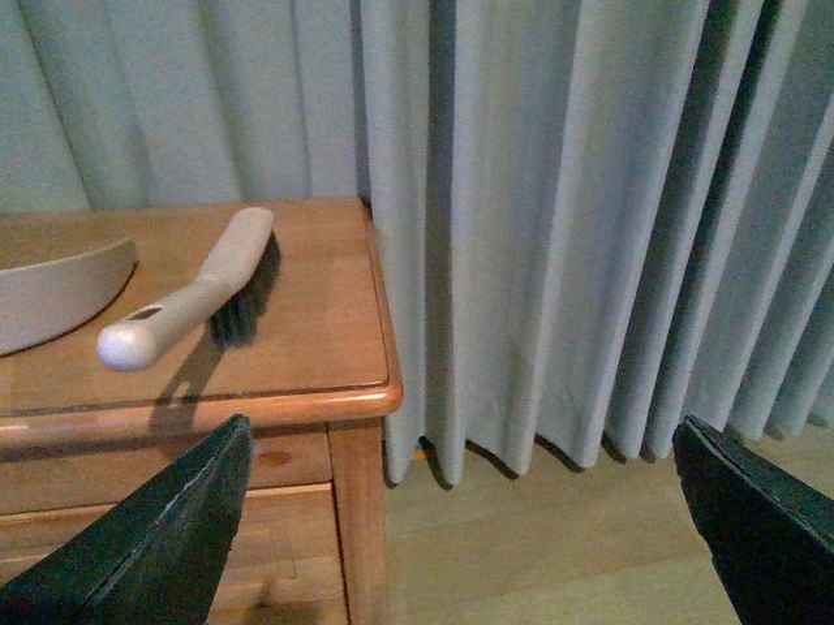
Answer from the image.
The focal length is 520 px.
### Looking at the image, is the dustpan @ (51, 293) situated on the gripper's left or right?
For the dustpan @ (51, 293), it's left.

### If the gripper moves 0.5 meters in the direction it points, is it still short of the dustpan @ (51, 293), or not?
No

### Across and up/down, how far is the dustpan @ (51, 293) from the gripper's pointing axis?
It's 0.266 meters left and 0.096 meters down in the gripper's frame.

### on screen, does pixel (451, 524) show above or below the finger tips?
In the camera image, pixel (451, 524) is below the finger tips.

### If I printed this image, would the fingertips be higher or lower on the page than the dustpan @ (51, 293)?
The fingertips are lower in the image.

